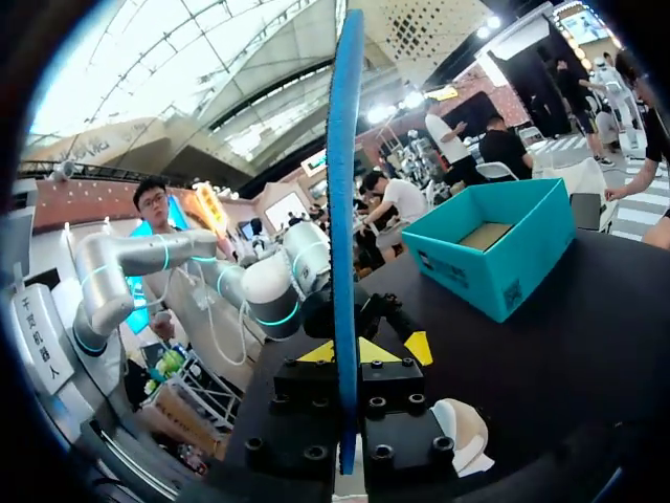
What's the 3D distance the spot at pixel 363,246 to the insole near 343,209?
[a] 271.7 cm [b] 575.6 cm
a
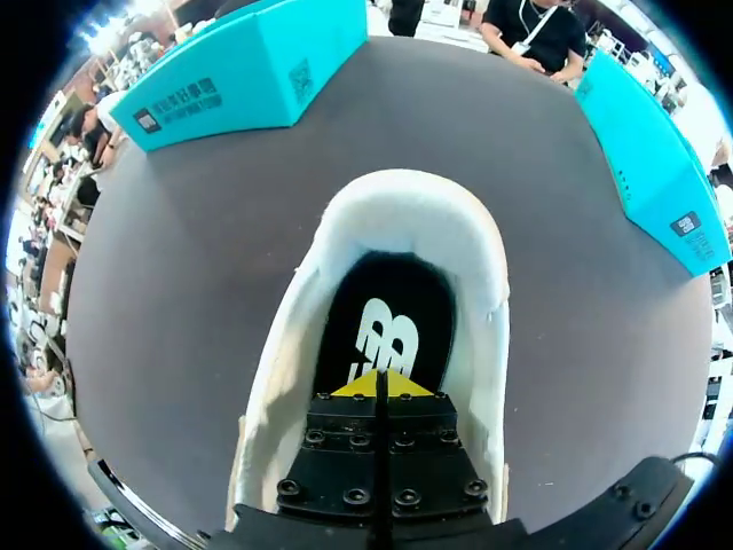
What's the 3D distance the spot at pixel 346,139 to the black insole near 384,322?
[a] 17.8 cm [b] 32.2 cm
a
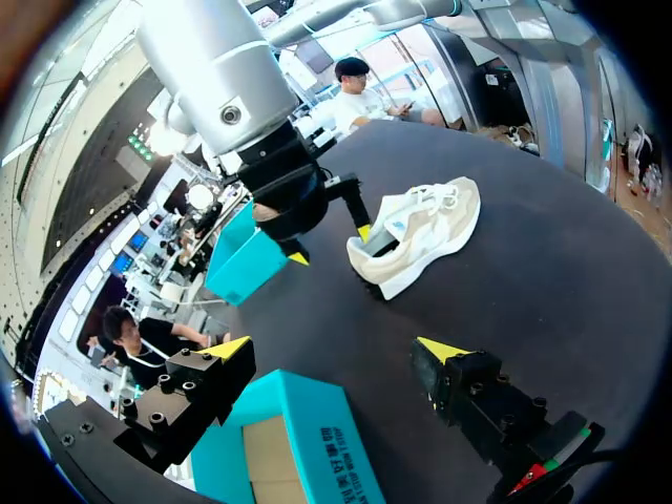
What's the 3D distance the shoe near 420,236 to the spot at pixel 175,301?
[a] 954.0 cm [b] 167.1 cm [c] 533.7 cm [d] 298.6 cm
d
